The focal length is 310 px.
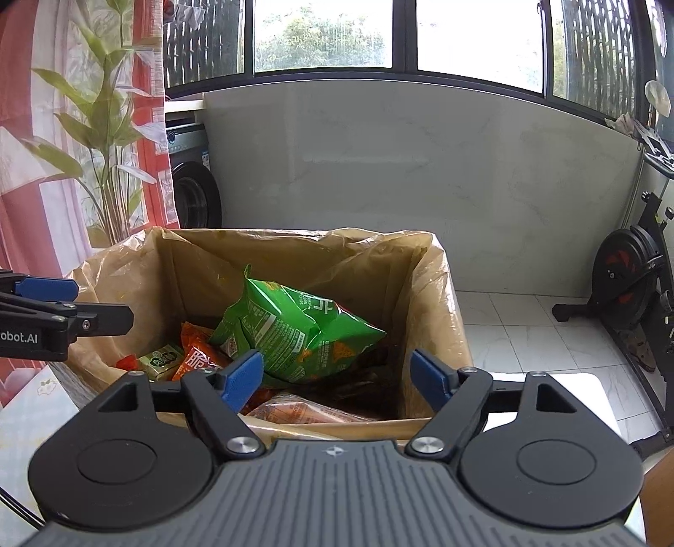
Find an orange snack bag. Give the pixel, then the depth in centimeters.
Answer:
(196, 357), 25.1 centimeters

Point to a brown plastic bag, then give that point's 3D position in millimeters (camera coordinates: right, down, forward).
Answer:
(442, 294), at (67, 11, 188)

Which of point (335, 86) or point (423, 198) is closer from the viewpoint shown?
point (335, 86)

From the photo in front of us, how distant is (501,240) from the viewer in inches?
54.35

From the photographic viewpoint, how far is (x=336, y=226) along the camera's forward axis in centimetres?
146.1

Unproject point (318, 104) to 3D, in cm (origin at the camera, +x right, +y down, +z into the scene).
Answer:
(-7.1, -73.6, 119.6)

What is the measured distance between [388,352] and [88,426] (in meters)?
0.258

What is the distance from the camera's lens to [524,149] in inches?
45.35

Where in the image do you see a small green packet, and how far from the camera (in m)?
[162, 357], 0.290 m

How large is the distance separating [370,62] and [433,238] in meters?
1.348

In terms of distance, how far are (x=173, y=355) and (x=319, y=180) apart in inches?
46.68

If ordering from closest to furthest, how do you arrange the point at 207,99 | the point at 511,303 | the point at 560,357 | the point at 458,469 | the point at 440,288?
the point at 458,469 < the point at 440,288 < the point at 560,357 < the point at 207,99 < the point at 511,303

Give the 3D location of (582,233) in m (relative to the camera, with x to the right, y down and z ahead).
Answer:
(1.308, -0.232, 1.269)

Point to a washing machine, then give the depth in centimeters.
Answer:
(190, 181), 116.3 centimeters

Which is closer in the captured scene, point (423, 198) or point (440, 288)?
point (440, 288)

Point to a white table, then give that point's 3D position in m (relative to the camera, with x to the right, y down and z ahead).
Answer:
(589, 395), at (0.394, 0.183, 0.340)

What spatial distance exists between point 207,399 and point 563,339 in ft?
5.086

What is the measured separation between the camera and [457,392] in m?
0.078

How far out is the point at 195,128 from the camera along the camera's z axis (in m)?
1.174

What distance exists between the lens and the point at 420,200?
4.423ft

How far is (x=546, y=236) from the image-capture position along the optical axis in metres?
1.323

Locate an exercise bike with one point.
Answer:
(632, 273)

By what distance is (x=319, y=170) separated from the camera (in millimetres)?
1338
